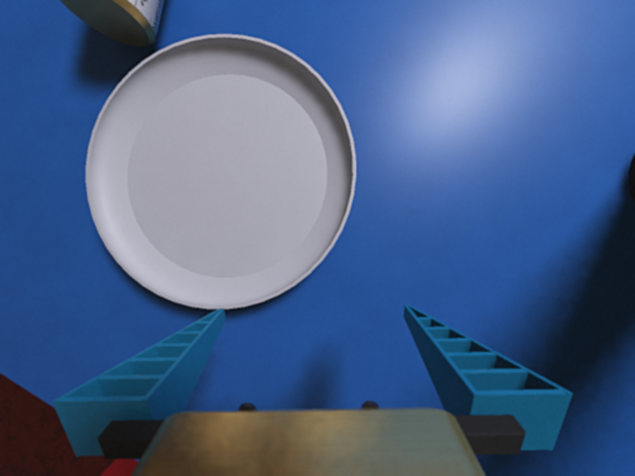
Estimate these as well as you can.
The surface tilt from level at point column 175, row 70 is 26 deg.
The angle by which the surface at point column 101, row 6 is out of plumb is 0 deg.
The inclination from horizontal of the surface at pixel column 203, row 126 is 0 deg.
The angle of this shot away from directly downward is 3 deg.
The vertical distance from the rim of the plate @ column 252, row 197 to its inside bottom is 1.5 cm.
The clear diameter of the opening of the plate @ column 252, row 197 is 21.9 cm.
